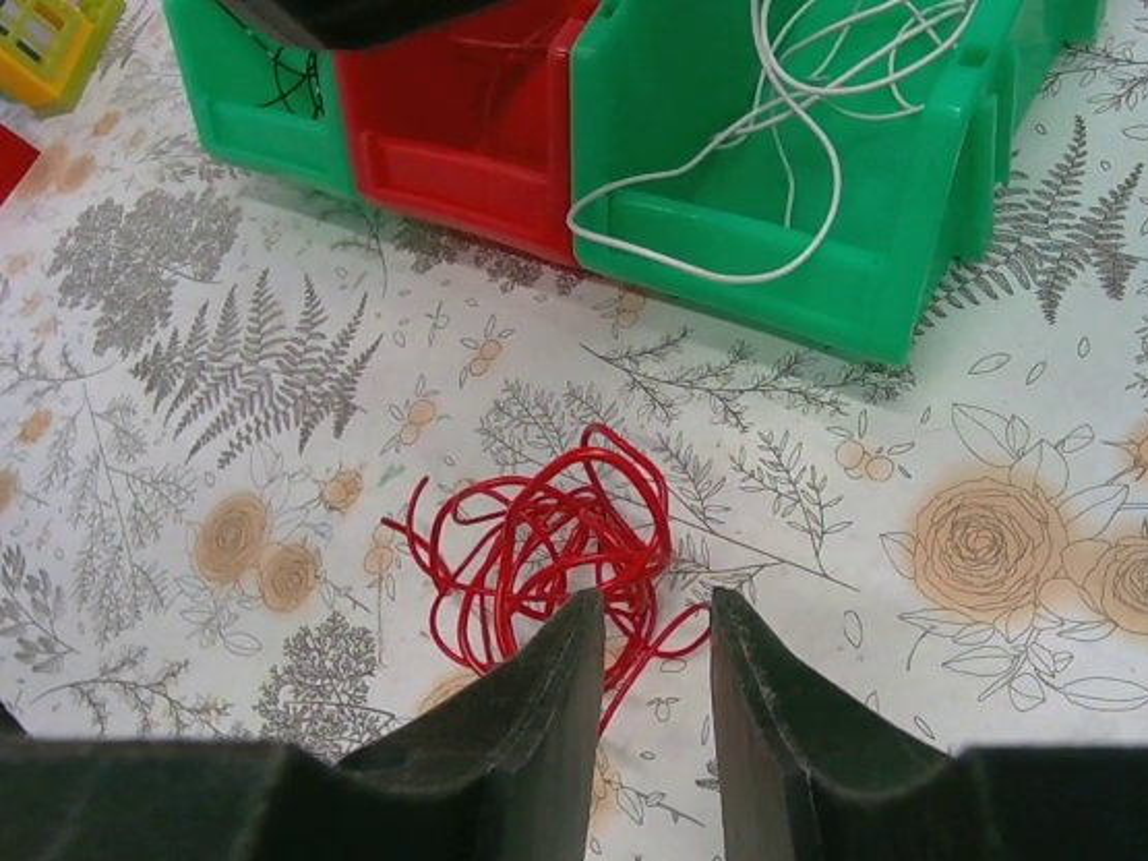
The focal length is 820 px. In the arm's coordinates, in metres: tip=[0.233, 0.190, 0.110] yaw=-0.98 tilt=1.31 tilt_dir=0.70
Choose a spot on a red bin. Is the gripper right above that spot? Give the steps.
Red bin: pixel (458, 108)
Spot straight below the gripper: (780, 702)
Error right in the image ≈ -0.119 m
Error up in the image ≈ 0.251 m
Image right, in the arm's axes = (cos(yaw), sin(yaw)) = (cos(-0.98), sin(-0.98)) = (0.557, -0.830)
Image up, in the arm's axes = (-sin(yaw), cos(yaw)) = (0.830, 0.557)
Move = error right × image right + error up × image up = -0.119 × (0.557, -0.830) + 0.251 × (0.830, 0.557) = (0.142, 0.239) m
Goal = tip + move = (0.233, 0.190) + (0.142, 0.239) = (0.375, 0.429) m
Length of the move = √(0.142² + 0.239²) = 0.278 m
Lined up (within 0.02 m)? 0.278 ≥ 0.02, so no
